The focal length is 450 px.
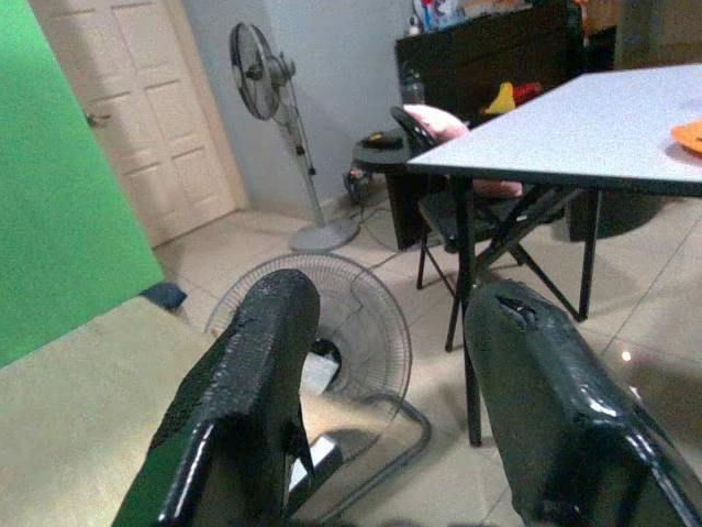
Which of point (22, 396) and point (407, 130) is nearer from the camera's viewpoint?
point (22, 396)

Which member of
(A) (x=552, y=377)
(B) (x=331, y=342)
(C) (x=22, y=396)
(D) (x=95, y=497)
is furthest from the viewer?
(B) (x=331, y=342)

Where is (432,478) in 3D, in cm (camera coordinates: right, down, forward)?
(17.4, 45.8, 96.0)

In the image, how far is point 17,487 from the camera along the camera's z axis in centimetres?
30.2

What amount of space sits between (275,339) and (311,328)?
2.7 cm

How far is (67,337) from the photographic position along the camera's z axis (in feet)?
1.57

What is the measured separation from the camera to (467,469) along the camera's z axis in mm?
962

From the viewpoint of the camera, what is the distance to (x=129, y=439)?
1.046 feet

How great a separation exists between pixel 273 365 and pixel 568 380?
0.04 meters

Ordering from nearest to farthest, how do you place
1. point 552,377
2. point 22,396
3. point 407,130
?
point 552,377 → point 22,396 → point 407,130

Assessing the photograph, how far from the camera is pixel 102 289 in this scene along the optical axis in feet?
1.64

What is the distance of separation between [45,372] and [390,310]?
68.4 centimetres

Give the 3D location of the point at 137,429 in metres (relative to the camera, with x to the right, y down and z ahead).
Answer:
(-0.154, 0.120, 0.327)

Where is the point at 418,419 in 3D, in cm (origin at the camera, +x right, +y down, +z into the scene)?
(16.2, 37.7, 108.6)

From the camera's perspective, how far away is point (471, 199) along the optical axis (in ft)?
2.53

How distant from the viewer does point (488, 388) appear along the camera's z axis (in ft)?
0.30

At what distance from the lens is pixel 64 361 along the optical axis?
17.35 inches

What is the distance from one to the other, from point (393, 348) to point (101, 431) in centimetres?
72.9

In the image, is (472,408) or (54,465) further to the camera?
(472,408)

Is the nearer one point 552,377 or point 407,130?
point 552,377

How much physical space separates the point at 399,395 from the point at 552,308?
0.96m

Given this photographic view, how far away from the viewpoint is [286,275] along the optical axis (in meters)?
0.10

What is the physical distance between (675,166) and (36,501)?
2.138 ft
